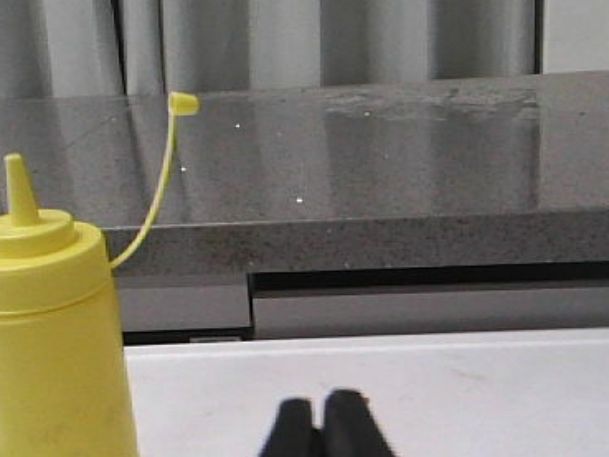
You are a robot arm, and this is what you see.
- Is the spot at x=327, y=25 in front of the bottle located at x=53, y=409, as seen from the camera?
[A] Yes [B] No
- B
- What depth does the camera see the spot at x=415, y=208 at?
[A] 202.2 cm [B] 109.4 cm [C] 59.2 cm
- C
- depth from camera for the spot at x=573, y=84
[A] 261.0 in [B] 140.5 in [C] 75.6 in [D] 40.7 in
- D
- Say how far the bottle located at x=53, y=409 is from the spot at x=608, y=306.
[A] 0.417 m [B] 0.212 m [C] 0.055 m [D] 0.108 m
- A
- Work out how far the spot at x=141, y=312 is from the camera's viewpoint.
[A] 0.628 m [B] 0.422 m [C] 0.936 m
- A
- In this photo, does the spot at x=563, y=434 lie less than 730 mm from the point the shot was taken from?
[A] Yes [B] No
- A
